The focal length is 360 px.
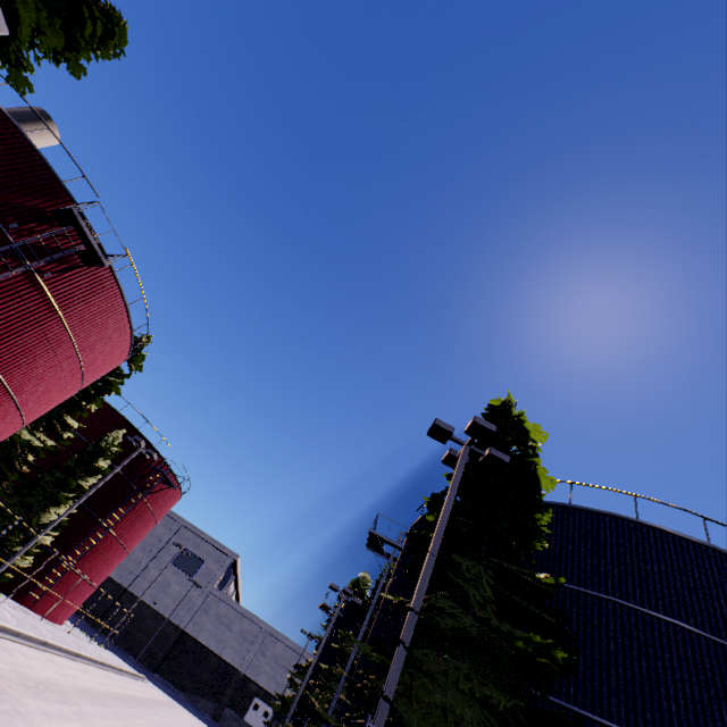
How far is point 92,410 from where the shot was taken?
26.9 meters

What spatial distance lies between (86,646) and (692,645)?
3844cm

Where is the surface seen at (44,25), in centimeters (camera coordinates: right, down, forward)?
(-1124, -1192, 1282)

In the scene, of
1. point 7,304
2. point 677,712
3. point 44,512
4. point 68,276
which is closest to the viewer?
point 677,712

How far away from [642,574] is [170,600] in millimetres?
59887

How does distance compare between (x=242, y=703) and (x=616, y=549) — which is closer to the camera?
(x=616, y=549)

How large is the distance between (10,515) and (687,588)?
32.9 meters

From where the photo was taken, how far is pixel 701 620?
10484mm

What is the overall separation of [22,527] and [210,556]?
39.6m

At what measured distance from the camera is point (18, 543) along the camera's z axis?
21.6 m

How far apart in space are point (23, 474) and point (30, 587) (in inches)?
322

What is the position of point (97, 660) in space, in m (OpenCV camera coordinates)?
(-17.43, 19.43, 23.78)

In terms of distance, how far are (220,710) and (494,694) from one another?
5586 cm

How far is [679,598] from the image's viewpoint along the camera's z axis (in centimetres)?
1093

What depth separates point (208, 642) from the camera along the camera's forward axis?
49.1 m

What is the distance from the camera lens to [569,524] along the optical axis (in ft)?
43.7

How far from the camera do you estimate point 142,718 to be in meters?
18.6

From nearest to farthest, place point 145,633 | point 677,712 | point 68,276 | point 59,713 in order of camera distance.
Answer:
point 677,712
point 59,713
point 68,276
point 145,633

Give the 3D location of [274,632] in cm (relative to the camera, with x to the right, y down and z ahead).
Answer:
(-1243, 3744, 5066)

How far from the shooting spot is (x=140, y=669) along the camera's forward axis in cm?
4372

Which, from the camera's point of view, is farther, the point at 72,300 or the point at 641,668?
the point at 72,300

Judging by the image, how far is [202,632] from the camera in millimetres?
49688

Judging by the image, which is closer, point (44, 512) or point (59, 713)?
point (59, 713)
